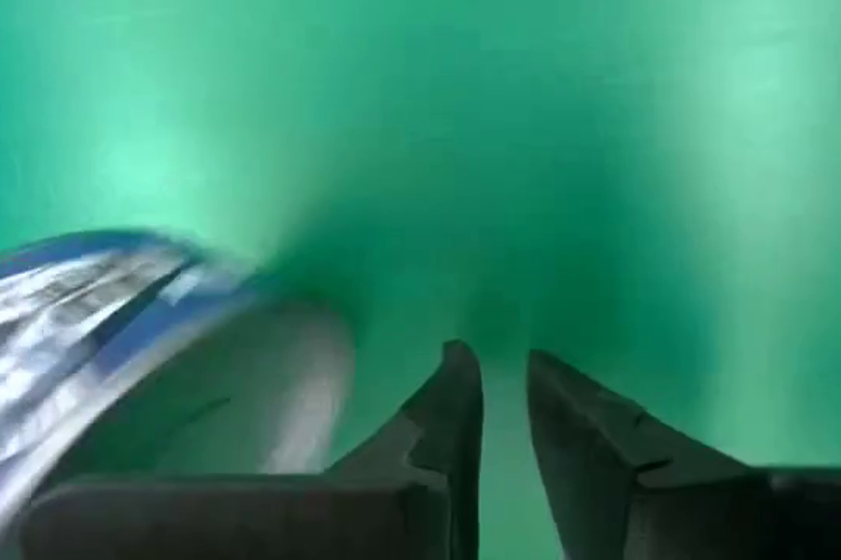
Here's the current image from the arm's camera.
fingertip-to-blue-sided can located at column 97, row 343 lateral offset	Left by 6.5 cm
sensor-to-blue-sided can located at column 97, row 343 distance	7.3 cm
